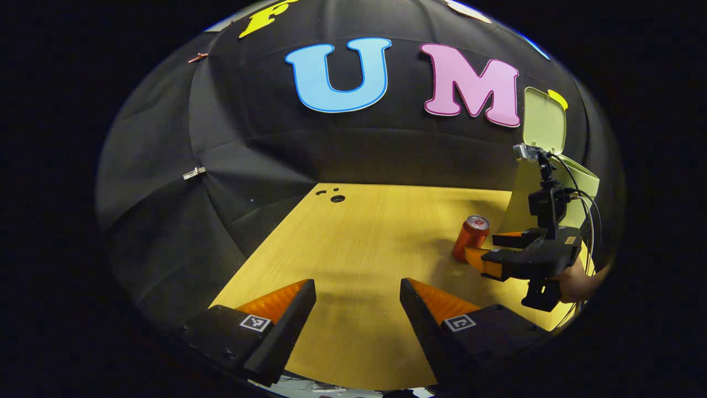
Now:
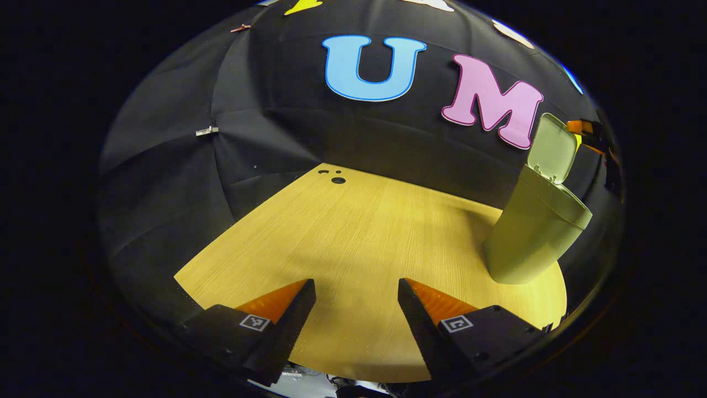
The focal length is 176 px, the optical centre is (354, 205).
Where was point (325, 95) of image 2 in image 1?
[303, 114]
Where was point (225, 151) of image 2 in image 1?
[218, 190]
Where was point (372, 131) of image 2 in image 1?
[360, 142]
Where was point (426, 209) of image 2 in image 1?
[433, 208]
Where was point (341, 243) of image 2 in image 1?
[356, 264]
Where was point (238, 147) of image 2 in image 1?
[230, 182]
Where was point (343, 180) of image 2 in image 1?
[343, 197]
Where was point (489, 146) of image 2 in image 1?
[480, 131]
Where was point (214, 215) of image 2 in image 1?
[224, 253]
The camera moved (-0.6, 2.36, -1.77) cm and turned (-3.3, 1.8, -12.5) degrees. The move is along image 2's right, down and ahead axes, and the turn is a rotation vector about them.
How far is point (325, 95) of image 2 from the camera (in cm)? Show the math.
Match in image 1: (303, 114)
Lens distortion: too large to triangulate
Depth ≈ 49.4 cm
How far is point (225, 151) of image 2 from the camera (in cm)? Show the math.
Match in image 1: (218, 190)
Lens distortion: too large to triangulate
Depth ≈ 54.8 cm
